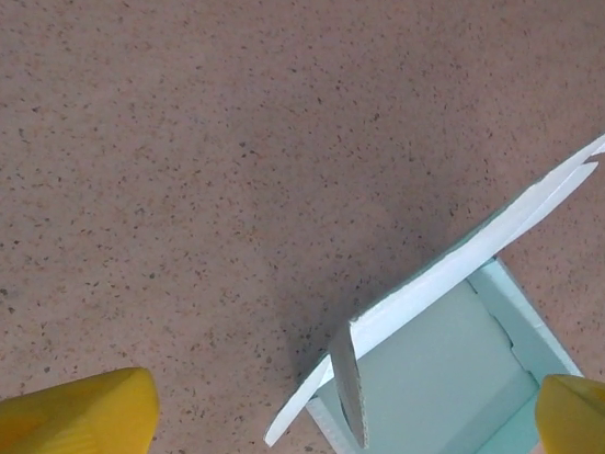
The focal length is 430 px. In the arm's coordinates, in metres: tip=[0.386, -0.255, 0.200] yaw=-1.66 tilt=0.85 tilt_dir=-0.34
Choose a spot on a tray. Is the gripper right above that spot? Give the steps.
Tray: at (449, 393)
Spot straight below the gripper: (267, 391)
Offset right in the image ≈ 0.122 m
Offset up in the image ≈ 0.000 m
Image right, in the arm's axes = (cos(yaw), sin(yaw)) = (cos(-1.66), sin(-1.66)) = (-0.089, -0.996)
Image up, in the arm's axes = (-sin(yaw), cos(yaw)) = (0.996, -0.089)
Move = offset right × image right + offset up × image up = 0.122 × (-0.089, -0.996) + 0.000 × (0.996, -0.089) = (-0.011, -0.122) m
Target = tip + move = (0.386, -0.255) + (-0.011, -0.122) = (0.375, -0.377) m
Distance to move = √((-0.011)² + (-0.122)²) = 0.122 m
Lined up (within 0.02 m)? 0.122 ≥ 0.02, so no
